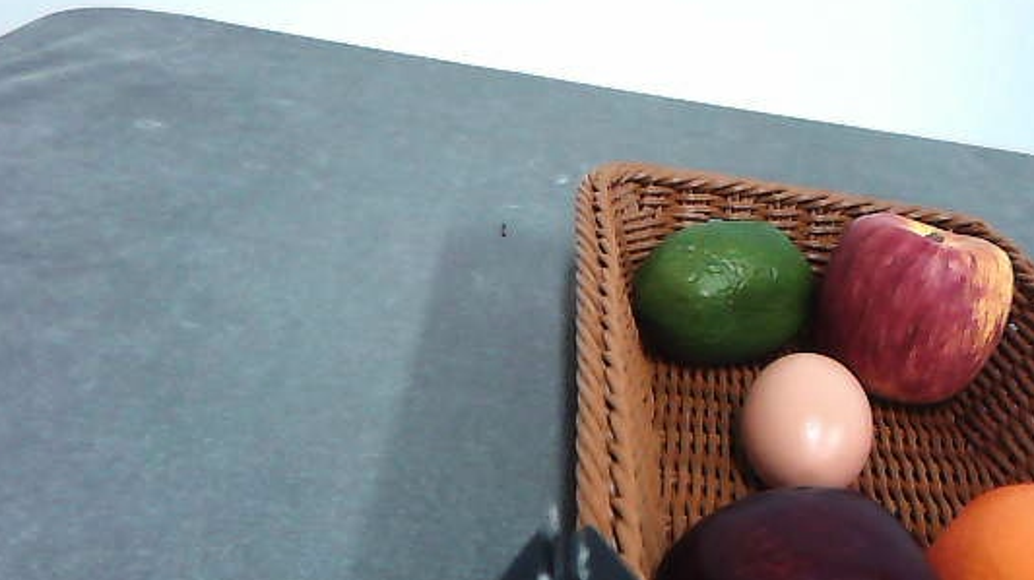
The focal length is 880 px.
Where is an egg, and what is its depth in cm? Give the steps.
Pixel: (806, 431)
Edge pixels: (742, 419), (872, 419)
Size in the image = 872 - 742 = 130 px
True size: about 4.2 cm
Distance = focal length * true size / size in the image = 880 * 4.2 / 130 = 28.4 cm
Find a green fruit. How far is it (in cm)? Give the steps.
Pixel: (724, 288)
Edge pixels: (723, 222), (723, 361)
Size in the image = 361 - 222 = 139 px
True size: about 5.5 cm
Distance = focal length * true size / size in the image = 880 * 5.5 / 139 = 34.8 cm
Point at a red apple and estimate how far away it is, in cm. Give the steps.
Pixel: (912, 307)
Edge pixels: (888, 396), (935, 228)
Size in the image = sqrt((935 - 888)^2 + (396 - 228)^2) = 174 px
True size: about 6.7 cm
Distance = focal length * true size / size in the image = 880 * 6.7 / 174 = 33.9 cm
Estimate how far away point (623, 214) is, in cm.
39.3
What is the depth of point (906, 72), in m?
0.70
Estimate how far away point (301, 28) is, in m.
0.69
